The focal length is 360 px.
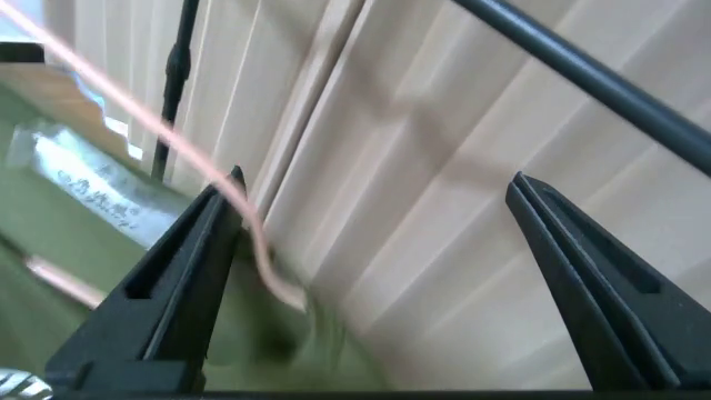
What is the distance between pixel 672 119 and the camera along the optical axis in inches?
9.13

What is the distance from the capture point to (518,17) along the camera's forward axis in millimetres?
267

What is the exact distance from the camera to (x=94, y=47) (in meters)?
0.969

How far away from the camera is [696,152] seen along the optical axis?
0.229 meters

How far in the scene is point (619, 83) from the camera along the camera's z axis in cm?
24.2

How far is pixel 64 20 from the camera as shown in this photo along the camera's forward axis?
995 millimetres

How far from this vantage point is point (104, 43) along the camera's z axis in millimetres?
939

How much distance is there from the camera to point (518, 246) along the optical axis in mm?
567

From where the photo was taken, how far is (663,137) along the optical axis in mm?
236
